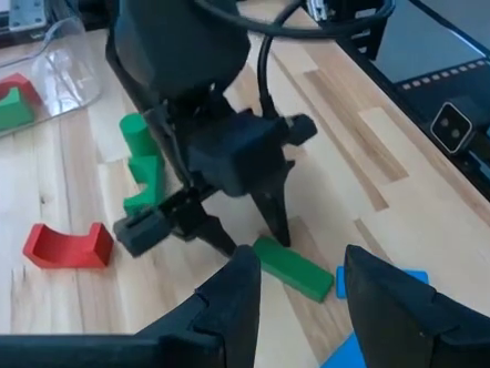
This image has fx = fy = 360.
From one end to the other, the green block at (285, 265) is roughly 7.5 centimetres.
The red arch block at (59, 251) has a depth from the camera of 31.5 centimetres.
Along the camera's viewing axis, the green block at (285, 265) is 30.6 centimetres out.
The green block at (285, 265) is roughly 2.7 centimetres across.
